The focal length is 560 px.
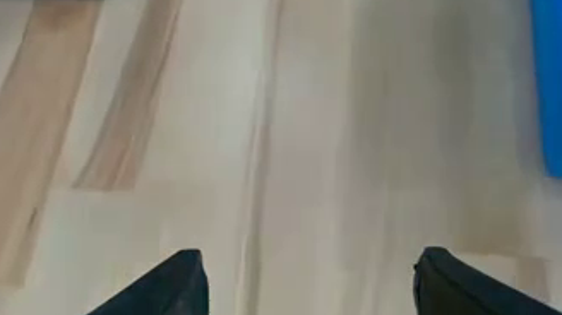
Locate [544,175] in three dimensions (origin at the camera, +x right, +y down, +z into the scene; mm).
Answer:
(113, 8, 241)

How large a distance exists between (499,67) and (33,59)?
0.773 feet

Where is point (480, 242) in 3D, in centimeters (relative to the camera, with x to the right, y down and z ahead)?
(8.2, 3.5, 23.1)

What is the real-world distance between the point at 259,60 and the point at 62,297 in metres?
0.14

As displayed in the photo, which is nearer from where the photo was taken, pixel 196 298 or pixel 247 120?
pixel 196 298

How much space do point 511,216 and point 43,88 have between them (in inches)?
9.14

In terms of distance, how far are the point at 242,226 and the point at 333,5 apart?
127 millimetres

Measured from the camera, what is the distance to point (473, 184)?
242 millimetres

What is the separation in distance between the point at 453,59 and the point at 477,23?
0.03 meters

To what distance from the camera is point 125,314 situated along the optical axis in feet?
0.24

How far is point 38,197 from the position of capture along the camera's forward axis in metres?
0.26

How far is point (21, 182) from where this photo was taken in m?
0.26

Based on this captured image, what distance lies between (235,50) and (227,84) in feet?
0.07

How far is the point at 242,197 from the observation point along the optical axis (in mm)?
248

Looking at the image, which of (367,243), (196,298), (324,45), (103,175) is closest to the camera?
(196,298)

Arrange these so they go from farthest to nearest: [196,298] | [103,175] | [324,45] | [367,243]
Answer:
[324,45]
[103,175]
[367,243]
[196,298]

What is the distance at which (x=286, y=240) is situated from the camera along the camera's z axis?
0.24 m

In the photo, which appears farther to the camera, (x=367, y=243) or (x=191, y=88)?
(x=191, y=88)

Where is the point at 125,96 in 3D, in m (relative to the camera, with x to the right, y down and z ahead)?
(-0.078, -0.030, 0.278)

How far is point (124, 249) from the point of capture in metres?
0.24

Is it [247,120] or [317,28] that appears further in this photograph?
[317,28]

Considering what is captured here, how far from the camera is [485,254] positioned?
22.8 cm

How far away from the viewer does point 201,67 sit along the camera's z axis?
0.28m
